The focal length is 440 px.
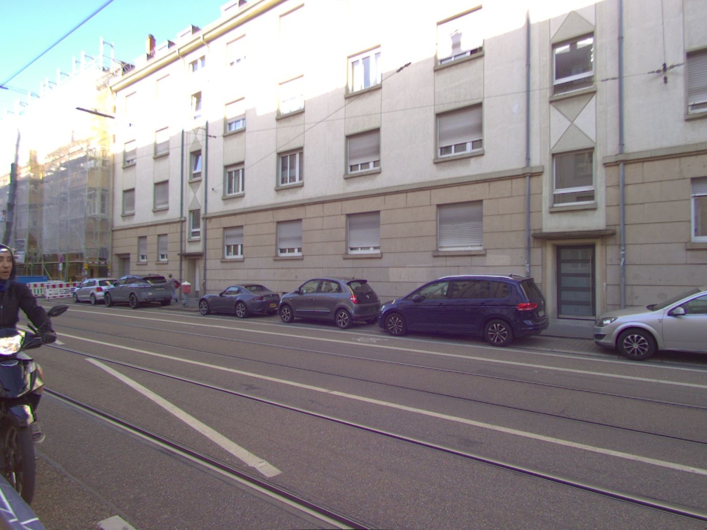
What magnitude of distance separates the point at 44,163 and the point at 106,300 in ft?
80.9

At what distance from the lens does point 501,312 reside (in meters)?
10.3

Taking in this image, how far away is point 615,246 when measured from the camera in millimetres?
12439

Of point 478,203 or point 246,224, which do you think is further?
point 246,224

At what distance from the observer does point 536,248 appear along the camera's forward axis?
44.9 ft

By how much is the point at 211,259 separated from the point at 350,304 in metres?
13.1

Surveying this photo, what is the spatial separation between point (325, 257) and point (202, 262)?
345 inches

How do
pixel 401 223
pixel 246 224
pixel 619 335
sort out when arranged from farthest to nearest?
pixel 246 224
pixel 401 223
pixel 619 335

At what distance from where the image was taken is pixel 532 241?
13.7 meters

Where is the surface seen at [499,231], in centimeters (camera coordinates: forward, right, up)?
(1436, 470, 104)

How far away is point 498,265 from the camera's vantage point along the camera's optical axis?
47.1 feet

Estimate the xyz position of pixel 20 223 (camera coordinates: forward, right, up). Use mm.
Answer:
(37297, -28725, 3502)

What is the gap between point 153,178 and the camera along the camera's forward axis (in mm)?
27681

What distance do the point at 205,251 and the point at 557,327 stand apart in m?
18.1

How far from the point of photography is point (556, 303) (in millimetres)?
13461

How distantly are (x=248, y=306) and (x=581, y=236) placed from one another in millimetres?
11166

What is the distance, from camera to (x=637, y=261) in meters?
12.1

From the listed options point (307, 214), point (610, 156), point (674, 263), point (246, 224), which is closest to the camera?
point (674, 263)

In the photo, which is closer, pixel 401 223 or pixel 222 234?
pixel 401 223

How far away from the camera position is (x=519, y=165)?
14042 millimetres

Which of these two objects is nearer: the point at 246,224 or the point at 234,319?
the point at 234,319

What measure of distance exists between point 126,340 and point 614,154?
13.6 meters

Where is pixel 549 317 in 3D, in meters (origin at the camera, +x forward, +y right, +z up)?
(10.85, 4.76, -1.24)
